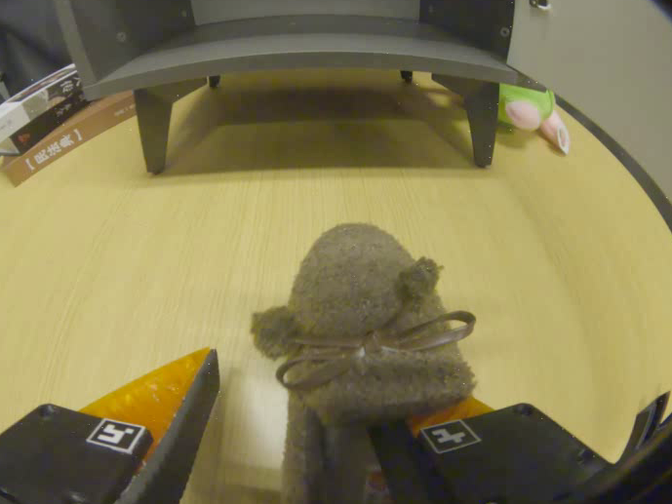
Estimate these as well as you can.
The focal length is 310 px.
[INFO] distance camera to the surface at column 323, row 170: 0.279m.
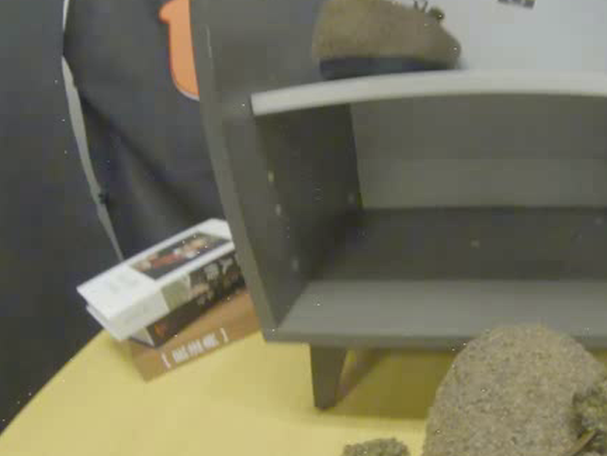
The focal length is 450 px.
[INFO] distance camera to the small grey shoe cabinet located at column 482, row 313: 0.325m.
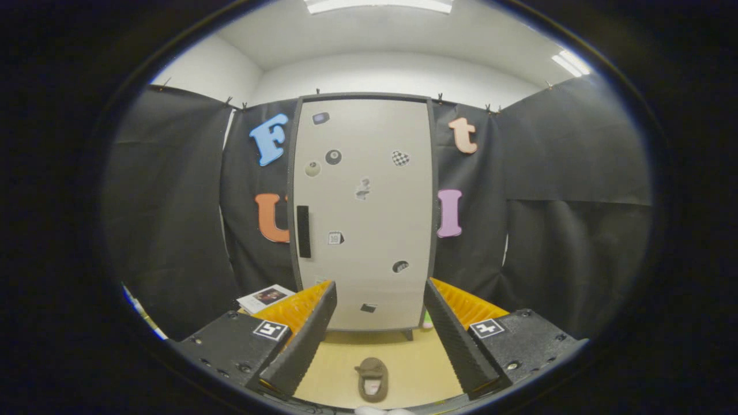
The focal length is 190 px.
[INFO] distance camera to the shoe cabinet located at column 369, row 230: 0.465m.
